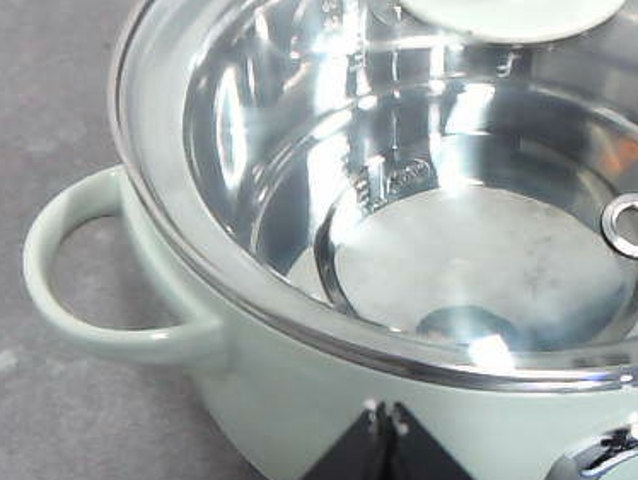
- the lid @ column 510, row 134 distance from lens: 0.311m
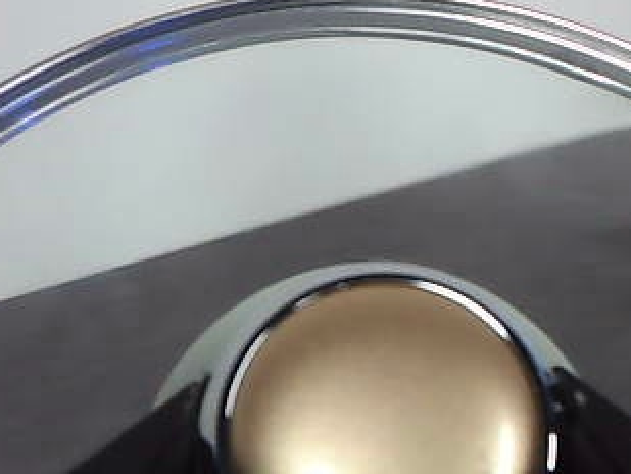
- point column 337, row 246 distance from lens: 0.837m
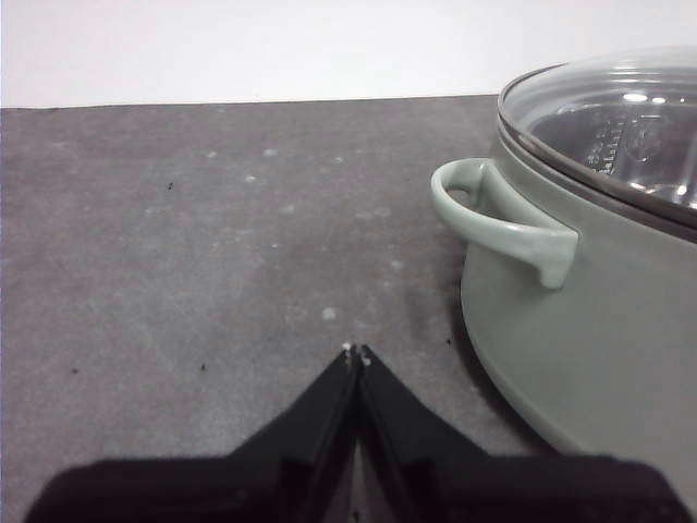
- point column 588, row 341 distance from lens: 0.185m
